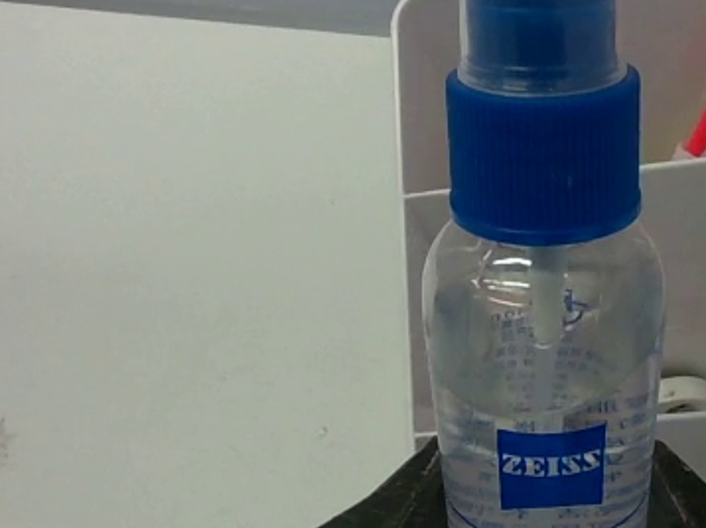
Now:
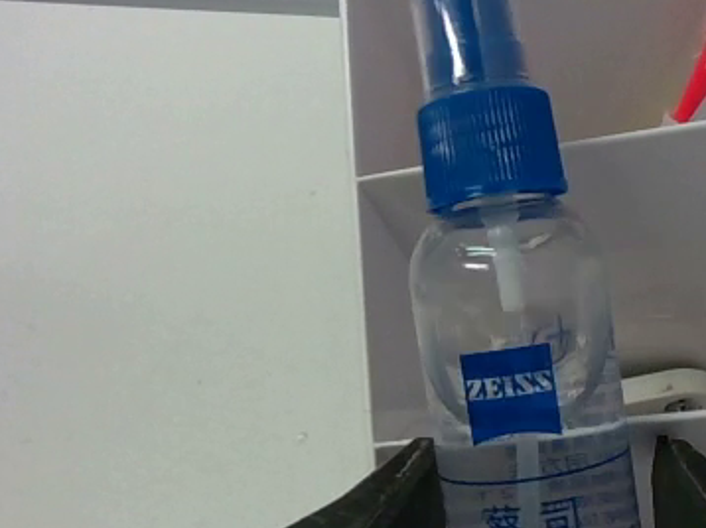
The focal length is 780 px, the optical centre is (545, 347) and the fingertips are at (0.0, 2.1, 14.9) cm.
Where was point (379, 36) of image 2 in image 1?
[427, 65]
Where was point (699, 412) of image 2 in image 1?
[695, 413]
